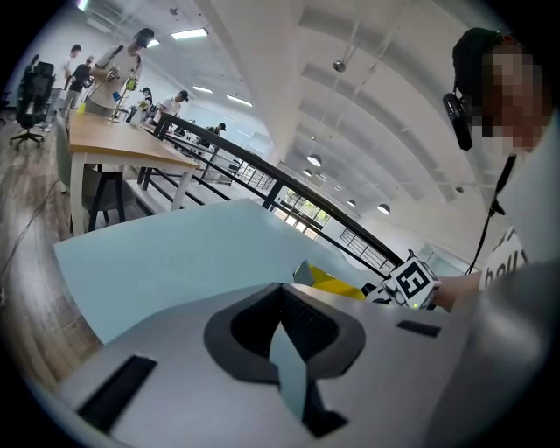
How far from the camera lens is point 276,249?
1.374ft

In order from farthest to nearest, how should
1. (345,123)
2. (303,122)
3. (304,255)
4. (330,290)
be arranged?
(303,122)
(345,123)
(304,255)
(330,290)

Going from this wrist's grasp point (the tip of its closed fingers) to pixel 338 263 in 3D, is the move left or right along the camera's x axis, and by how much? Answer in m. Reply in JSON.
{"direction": "right", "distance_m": 0.311}

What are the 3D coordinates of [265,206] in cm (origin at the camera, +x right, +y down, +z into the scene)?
(-11.3, -11.5, 103.1)

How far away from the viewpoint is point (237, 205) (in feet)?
1.910

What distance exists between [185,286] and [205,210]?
10.48 inches

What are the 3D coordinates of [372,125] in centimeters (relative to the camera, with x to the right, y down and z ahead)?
(249.0, -259.1, 264.1)

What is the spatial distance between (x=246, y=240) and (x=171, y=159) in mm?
744

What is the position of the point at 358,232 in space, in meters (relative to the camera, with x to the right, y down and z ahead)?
(0.637, 0.088, 0.976)

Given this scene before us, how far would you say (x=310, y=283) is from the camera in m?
0.252

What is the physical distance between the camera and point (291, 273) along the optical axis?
0.344 m

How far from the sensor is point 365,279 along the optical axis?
2.300ft

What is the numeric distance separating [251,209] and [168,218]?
16.46 inches

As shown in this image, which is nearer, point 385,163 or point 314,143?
point 385,163

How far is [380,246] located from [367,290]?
0.847 meters

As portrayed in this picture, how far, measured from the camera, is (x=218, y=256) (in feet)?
0.803

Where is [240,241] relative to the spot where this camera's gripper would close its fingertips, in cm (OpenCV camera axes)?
(-11.4, 0.1, 23.0)

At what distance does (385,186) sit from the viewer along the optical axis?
4.343 metres

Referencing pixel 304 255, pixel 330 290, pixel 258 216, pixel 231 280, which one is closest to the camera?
pixel 231 280

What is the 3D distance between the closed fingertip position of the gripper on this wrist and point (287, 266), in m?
0.265

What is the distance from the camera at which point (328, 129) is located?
12.589 feet

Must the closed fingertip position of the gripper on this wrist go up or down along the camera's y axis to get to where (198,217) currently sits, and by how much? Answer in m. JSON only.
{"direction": "up", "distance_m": 0.064}

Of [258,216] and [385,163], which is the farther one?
[385,163]

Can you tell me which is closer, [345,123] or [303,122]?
[345,123]

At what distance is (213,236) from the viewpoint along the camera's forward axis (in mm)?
290

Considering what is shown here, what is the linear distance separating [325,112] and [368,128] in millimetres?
1383

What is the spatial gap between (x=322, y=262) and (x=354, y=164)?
547.7 cm
